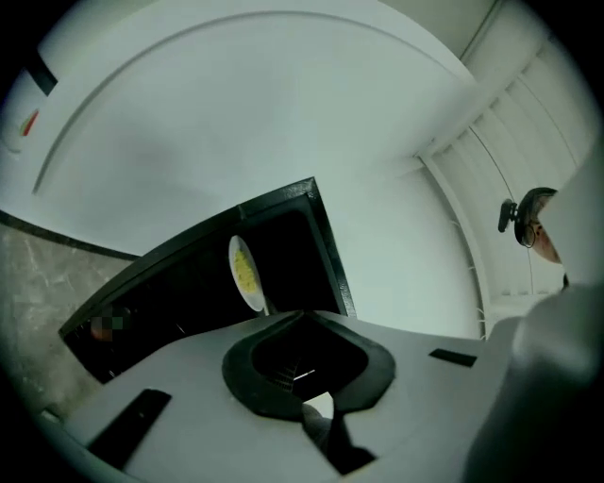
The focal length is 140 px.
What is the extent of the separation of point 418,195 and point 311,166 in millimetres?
1176

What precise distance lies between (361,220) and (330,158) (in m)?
0.53

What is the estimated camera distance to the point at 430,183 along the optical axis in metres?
1.24

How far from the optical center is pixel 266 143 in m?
0.52

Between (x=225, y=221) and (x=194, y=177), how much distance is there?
525 millimetres

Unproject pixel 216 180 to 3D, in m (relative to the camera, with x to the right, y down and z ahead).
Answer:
(-0.404, -0.273, 0.564)

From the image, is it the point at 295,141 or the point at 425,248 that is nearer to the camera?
the point at 295,141

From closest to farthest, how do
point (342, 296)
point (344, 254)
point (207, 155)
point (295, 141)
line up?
point (342, 296)
point (207, 155)
point (295, 141)
point (344, 254)

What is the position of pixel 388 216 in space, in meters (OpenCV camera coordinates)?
(0.710, -0.200, 1.102)

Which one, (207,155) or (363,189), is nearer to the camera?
(207,155)

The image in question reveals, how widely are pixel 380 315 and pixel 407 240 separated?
666mm

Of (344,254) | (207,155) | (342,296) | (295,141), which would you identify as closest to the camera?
(342,296)

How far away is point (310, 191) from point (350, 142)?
0.78m

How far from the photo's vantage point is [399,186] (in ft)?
3.88

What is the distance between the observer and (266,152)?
567 mm

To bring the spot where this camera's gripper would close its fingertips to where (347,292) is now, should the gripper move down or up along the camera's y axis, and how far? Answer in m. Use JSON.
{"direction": "down", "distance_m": 0.046}

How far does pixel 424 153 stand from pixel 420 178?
0.34 m

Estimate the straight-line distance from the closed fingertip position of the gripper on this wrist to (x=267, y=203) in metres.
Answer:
0.14

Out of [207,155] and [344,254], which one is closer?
[207,155]

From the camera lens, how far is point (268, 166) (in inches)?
25.52

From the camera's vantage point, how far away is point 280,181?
0.80 metres

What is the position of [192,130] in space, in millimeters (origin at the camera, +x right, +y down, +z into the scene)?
(-363, -354, 318)

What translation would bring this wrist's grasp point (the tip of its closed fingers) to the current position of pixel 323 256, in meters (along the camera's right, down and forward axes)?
(0.021, -0.028, 0.114)

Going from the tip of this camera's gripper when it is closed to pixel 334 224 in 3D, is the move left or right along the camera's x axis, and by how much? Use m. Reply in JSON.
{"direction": "right", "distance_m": 0.215}

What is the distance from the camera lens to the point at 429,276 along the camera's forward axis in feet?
3.35

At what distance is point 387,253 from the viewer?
1034mm

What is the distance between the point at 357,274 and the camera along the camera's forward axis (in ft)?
3.22
